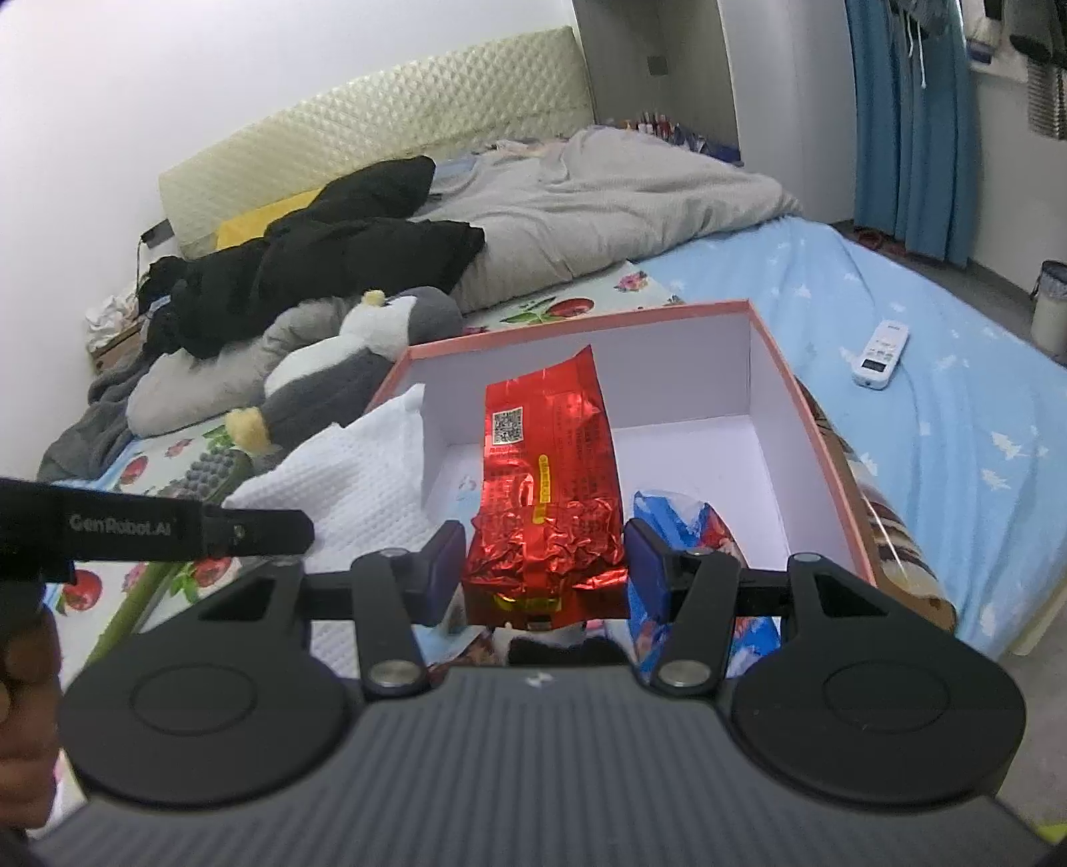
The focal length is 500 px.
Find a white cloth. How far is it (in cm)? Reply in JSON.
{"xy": [353, 479], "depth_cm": 21.6}
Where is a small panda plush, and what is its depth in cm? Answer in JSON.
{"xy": [324, 383], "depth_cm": 47.6}
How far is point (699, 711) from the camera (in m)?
0.053
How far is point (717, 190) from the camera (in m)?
0.815
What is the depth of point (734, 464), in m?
0.388
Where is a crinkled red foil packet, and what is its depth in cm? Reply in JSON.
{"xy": [546, 564], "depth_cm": 14.1}
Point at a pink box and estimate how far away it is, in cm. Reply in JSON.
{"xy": [709, 417], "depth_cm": 43.6}
